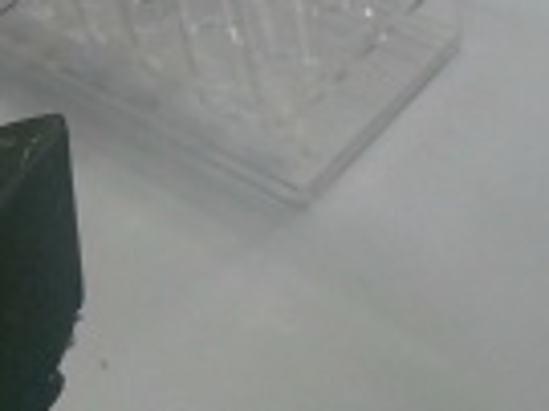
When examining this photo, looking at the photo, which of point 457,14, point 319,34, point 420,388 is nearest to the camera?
point 420,388

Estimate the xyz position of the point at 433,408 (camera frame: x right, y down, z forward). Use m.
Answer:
(0.036, 0.045, 0.198)

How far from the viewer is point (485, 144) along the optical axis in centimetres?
24.8

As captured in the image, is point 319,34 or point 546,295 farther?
point 319,34

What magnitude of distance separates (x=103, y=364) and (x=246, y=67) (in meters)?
0.082

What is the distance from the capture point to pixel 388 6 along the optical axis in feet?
0.799

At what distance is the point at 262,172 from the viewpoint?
0.829 ft

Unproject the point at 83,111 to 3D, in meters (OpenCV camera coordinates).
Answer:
(-0.060, -0.030, 0.281)

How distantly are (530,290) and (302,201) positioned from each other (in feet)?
0.216

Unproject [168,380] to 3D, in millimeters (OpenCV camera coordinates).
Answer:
(-25, 41, 212)

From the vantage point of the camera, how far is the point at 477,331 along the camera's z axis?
20.9 centimetres

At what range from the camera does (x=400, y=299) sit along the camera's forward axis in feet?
0.718

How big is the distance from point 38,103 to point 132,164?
0.047 metres

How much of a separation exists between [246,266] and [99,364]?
0.044 m

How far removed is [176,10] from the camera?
0.228 metres

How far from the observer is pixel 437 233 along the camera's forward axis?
23.0cm

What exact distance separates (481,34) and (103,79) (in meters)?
0.122

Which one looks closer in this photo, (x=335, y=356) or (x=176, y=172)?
(x=335, y=356)

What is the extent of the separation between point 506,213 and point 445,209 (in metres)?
0.016

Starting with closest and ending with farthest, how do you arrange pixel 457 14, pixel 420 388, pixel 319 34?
pixel 420 388
pixel 319 34
pixel 457 14

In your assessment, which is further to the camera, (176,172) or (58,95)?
(58,95)

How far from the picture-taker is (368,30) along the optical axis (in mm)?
238

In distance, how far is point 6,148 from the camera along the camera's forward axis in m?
0.091
